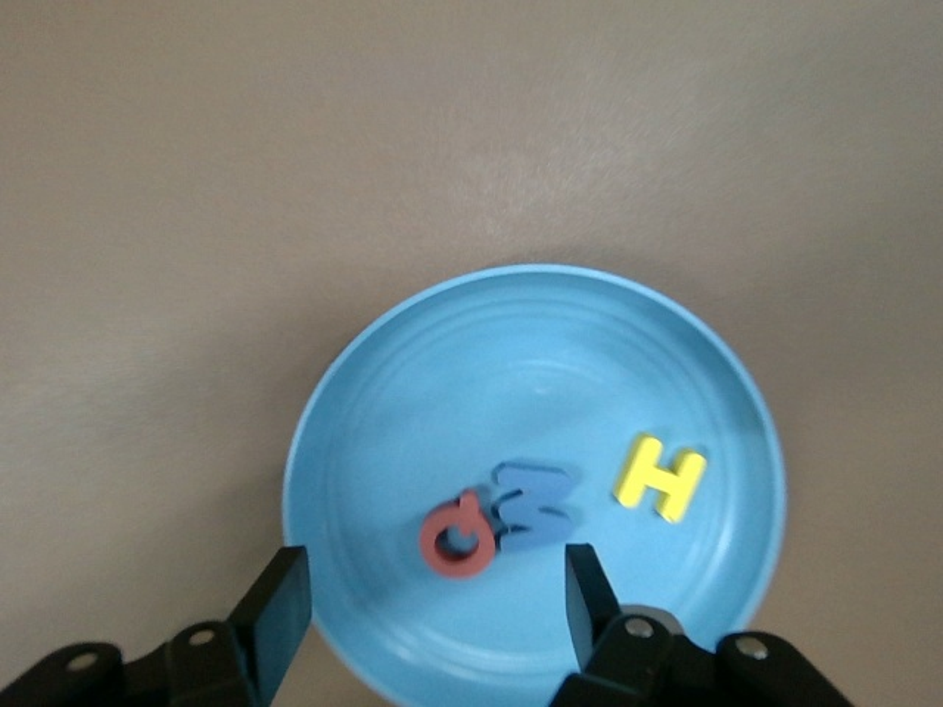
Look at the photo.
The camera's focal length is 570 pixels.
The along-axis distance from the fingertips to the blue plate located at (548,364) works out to 8 centimeters.
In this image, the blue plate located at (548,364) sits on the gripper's right.
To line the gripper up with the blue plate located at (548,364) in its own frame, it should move 4 centimeters to the right and 5 centimeters up.
